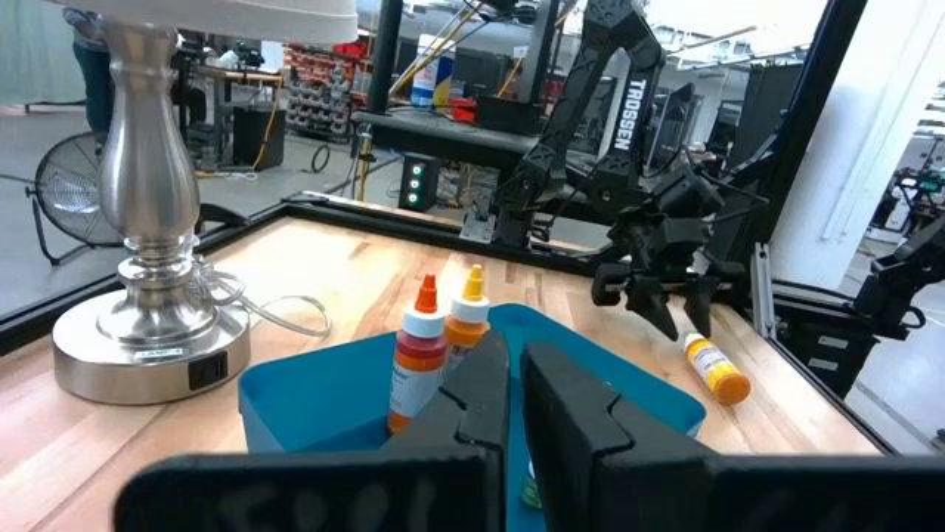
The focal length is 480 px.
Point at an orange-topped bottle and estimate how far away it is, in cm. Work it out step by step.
Location: (421, 340)
Edge pixels: (396, 352), (443, 358)
Span in the image = sqrt((443 - 396)**2 + (358 - 352)**2) = 47 px
Real span ~ 3.3 cm
Depth = focal length * real span / span in the image = 480 * 3.3 / 47 = 33.7 cm
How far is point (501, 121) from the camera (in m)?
1.96
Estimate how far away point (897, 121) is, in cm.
305.5
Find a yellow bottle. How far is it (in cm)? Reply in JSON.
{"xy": [730, 384], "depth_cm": 52.2}
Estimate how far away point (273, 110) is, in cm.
392.4
